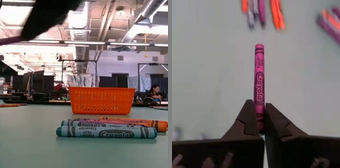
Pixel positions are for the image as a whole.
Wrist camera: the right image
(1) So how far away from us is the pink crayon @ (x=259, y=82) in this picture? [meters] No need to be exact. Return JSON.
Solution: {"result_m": 0.10}
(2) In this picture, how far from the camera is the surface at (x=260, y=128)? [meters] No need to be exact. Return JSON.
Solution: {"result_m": 0.09}
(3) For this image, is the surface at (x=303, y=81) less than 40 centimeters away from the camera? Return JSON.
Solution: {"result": true}
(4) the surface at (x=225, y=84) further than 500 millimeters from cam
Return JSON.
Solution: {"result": false}
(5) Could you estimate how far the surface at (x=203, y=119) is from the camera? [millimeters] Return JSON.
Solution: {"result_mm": 207}
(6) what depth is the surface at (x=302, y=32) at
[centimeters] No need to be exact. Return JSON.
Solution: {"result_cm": 25}
